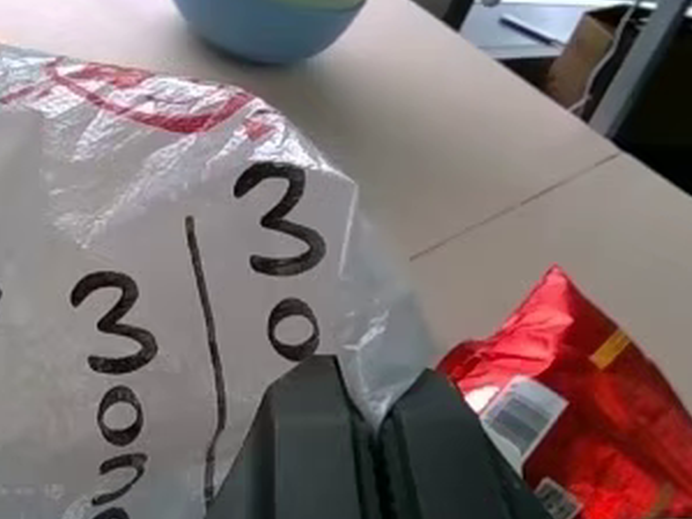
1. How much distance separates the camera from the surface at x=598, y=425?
32.1 centimetres
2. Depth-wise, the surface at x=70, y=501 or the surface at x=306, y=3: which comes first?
the surface at x=70, y=501
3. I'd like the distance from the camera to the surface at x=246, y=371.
10.4 centimetres
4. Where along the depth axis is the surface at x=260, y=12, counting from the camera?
50.9 centimetres
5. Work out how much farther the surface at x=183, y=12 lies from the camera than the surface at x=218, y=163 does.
41.3 centimetres
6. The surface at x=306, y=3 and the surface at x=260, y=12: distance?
2.6 centimetres
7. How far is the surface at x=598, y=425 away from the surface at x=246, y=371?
24.2 centimetres
